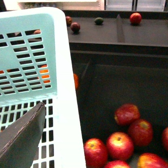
### Guess how far the pale turquoise basket seen at (21, 55) is from the lens. I need it in cm. A rough figure will do.
31 cm

### Operator question: is the pale turquoise basket seen at (21, 55) on the right of the gripper? Answer yes or no.
No

